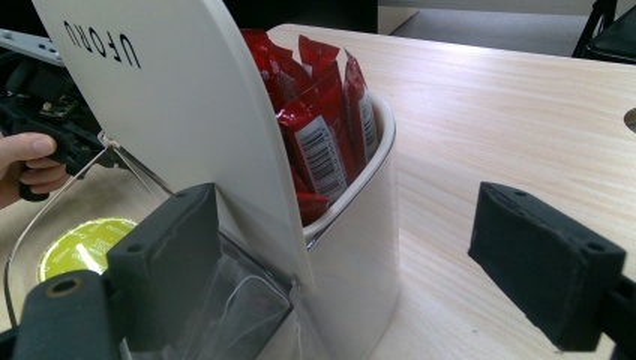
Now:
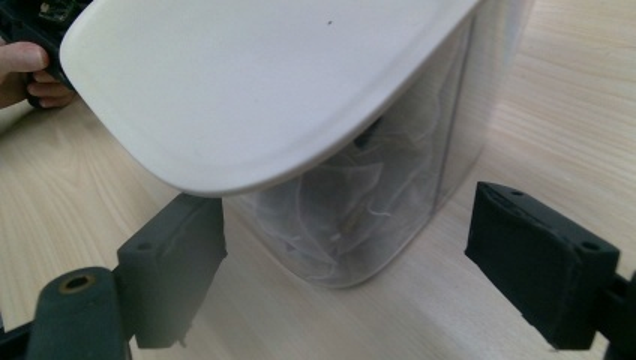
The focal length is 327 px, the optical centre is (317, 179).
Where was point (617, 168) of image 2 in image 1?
[516, 321]
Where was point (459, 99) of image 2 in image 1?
[327, 327]
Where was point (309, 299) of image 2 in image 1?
out of view
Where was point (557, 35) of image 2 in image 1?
[467, 168]
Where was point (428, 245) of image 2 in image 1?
out of view
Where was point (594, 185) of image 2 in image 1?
[497, 341]
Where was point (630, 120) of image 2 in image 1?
hidden
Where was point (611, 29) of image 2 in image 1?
[510, 163]
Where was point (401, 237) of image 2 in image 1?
out of view
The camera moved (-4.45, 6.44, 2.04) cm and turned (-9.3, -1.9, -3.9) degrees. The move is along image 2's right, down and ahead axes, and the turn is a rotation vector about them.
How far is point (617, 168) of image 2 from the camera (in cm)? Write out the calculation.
Match in image 1: (516, 321)
Lens distortion: small
Corrected for the turn = (516, 321) rotated by (9.3, 1.9, 3.9) degrees = (511, 276)
Parallax in y = 276 - 168 = 108 px
Pixels from centre = 276 - 179 = 97 px
Depth = (focal length * move down - pixels from centre * move ahead) / parallax = (327 * 6.44 - 97 * 2.04) / 108 = (2105.88 - 197.88) / 108 = 1908 / 108 = 17.7 cm
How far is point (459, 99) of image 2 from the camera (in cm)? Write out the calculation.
Match in image 1: (327, 327)
Lens distortion: small
Corrected for the turn = (327, 327) rotated by (9.3, 1.9, 3.9) degrees = (329, 268)
Parallax in y = 268 - 99 = 169 px
Pixels from centre = 268 - 179 = 89 px
Depth = (focal length * move down - pixels from centre * move ahead) / parallax = (327 * 6.44 - 89 * 2.04) / 169 = (2105.88 - 181.56) / 169 = 1924.32 / 169 = 11.4 cm
